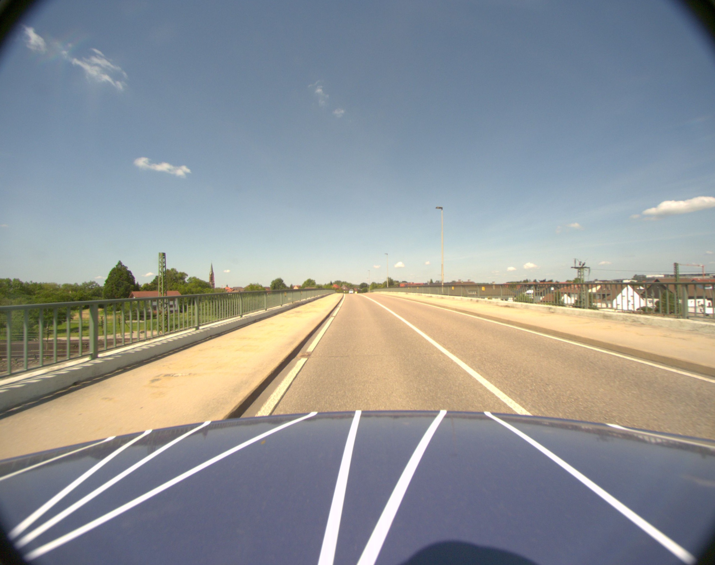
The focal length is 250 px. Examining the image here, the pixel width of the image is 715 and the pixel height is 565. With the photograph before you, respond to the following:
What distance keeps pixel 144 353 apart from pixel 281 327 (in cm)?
443

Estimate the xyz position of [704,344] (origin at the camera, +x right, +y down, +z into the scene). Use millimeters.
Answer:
(7174, 1230, 5220)

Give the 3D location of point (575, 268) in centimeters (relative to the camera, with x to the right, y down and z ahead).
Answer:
(2421, -190, 2804)

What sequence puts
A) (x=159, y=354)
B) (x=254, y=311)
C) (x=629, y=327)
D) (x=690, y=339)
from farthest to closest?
1. (x=254, y=311)
2. (x=629, y=327)
3. (x=690, y=339)
4. (x=159, y=354)

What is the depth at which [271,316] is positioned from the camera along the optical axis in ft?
37.6

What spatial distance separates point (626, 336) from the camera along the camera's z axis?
617 centimetres

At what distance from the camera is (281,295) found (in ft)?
45.0

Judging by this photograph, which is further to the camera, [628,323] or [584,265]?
[584,265]

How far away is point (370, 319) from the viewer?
11.4m

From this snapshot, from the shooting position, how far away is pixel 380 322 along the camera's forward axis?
1073 cm

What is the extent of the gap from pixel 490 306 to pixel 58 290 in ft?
288

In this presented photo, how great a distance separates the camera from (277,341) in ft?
22.5

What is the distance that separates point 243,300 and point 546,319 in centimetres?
1092

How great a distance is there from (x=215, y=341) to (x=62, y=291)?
8298cm

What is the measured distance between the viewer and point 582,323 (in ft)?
26.1

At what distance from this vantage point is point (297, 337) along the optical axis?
727cm

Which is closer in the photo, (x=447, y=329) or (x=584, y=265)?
(x=447, y=329)

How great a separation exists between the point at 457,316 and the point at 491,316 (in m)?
1.80

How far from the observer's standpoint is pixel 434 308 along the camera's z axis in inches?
610

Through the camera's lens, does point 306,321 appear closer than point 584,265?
Yes

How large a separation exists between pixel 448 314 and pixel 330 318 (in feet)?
19.2

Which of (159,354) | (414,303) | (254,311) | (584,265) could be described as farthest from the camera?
(584,265)

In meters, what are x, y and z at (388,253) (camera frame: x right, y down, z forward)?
(6.37, -6.74, 54.24)
